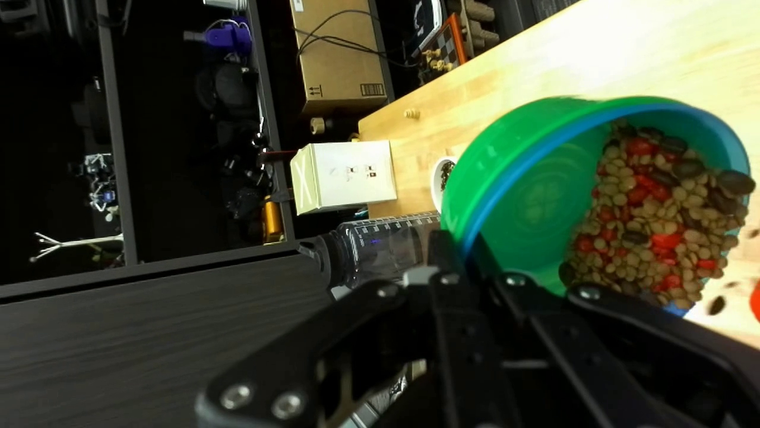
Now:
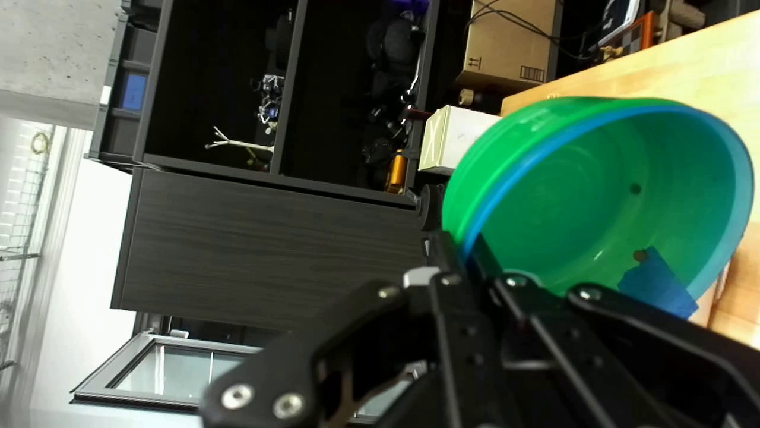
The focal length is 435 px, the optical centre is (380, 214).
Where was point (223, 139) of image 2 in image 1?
[53, 244]
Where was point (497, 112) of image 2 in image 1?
[351, 132]
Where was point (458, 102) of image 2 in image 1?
[311, 132]
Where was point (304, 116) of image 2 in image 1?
[148, 190]
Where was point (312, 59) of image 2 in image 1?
[139, 125]
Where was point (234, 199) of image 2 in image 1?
[90, 310]
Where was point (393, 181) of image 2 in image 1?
[271, 229]
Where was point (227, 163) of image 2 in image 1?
[66, 271]
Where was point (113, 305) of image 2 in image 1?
out of view
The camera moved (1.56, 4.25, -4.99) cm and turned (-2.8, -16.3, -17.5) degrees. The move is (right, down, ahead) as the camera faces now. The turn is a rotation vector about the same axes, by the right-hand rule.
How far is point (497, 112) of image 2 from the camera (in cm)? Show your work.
In image 1: (351, 132)
Lens distortion: small
Without the rotation = (351, 132) rotated by (2.8, 16.3, 17.5) degrees = (506, 121)
Shift in x = 506 - 497 = 9 px, too small to triangulate
Depth by eye ≈ 146.3 cm
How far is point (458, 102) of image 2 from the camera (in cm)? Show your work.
In image 1: (311, 132)
Lens distortion: small
Without the rotation = (311, 132) rotated by (2.8, 16.3, 17.5) degrees = (465, 111)
Shift in y = 111 - 102 = 9 px, too small to triangulate
Depth by eye ≈ 143.8 cm
